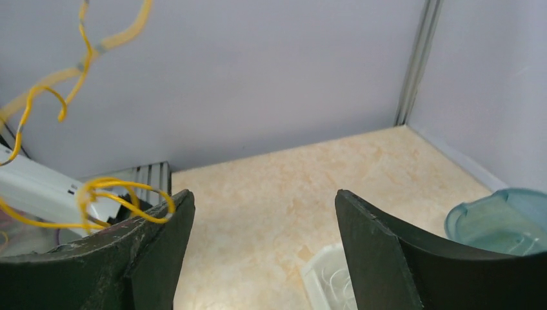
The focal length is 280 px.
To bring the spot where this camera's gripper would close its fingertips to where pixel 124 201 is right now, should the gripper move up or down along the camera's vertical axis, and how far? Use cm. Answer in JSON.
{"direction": "down", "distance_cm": 4.7}

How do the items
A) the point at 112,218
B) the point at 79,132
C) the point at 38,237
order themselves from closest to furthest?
the point at 112,218 → the point at 38,237 → the point at 79,132

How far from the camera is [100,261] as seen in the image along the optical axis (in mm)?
66

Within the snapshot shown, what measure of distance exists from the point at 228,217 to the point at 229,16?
431 millimetres

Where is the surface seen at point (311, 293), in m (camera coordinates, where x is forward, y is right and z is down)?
(0.431, 0.059, 0.212)

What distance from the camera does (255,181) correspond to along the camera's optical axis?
0.68m

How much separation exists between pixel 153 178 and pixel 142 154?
0.07 meters

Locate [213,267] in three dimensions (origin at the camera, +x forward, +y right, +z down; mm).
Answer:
(509, -110, 201)

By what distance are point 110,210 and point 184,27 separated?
1.299 ft

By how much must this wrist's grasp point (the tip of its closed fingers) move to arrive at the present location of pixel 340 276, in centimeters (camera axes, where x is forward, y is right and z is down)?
(31.3, 11.6, 17.7)

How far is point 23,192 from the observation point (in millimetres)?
355

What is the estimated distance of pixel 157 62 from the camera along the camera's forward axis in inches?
23.80

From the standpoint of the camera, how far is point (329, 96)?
0.78 metres

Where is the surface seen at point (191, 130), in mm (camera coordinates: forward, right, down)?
(721, -213, -67)

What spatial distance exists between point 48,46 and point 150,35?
0.19 meters

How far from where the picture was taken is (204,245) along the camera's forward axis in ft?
1.79

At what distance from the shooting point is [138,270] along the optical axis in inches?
3.34

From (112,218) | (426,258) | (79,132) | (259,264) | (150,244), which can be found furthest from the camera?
(79,132)

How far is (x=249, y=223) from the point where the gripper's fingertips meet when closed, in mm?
453

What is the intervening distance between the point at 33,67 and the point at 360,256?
0.70m

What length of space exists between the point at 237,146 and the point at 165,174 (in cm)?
20.3

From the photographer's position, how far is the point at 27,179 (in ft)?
1.16

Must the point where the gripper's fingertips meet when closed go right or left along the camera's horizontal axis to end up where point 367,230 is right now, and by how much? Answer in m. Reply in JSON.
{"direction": "right", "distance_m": 0.039}

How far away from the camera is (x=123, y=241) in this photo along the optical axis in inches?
3.17

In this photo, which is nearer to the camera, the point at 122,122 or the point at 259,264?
the point at 259,264

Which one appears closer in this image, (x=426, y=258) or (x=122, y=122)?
(x=426, y=258)

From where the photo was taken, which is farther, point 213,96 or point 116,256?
point 213,96
